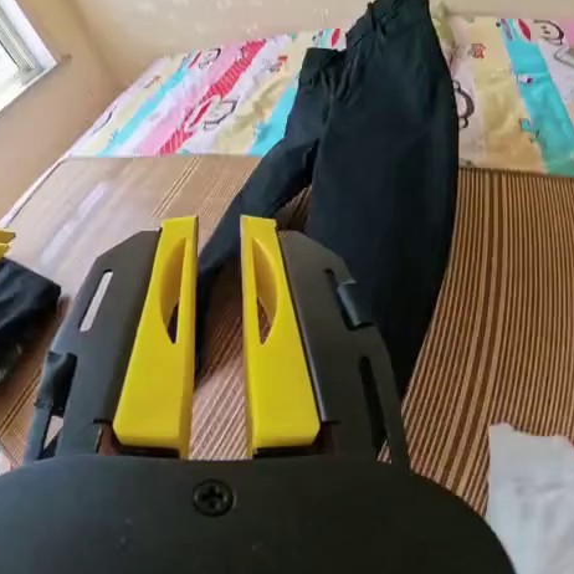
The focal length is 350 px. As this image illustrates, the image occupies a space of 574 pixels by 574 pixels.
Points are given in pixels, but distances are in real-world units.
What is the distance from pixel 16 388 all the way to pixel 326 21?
1.58 metres

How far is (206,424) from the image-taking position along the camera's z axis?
1.644 ft

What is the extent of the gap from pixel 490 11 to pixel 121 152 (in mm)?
1410

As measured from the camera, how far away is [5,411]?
0.58m

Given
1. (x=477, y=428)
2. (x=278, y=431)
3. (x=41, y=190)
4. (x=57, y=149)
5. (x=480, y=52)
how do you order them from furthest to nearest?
(x=57, y=149) > (x=41, y=190) > (x=480, y=52) > (x=477, y=428) > (x=278, y=431)

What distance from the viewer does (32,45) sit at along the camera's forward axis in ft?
4.17

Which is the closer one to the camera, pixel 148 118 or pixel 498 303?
pixel 498 303

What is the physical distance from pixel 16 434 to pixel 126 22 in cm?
192.8

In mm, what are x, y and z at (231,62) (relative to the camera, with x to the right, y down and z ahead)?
(-194, -898, 1201)

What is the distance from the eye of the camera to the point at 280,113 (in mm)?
903

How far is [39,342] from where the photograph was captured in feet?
2.16

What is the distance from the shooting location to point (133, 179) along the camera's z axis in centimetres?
93.0

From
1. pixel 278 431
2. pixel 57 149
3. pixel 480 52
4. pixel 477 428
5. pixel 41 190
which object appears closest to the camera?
pixel 278 431

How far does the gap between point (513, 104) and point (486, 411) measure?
0.67 metres

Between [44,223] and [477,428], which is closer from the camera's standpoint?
[477,428]

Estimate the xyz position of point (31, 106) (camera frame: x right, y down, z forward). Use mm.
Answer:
(-1311, -919, 1311)

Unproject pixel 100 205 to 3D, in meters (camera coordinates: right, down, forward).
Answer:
(-0.551, -0.232, 0.906)

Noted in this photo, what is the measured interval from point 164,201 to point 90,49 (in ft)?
5.16

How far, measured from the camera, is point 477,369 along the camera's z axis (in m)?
0.45

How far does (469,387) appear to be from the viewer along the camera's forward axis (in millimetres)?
443

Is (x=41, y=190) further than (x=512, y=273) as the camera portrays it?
Yes

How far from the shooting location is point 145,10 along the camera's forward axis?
1266 mm

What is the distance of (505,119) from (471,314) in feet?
1.57
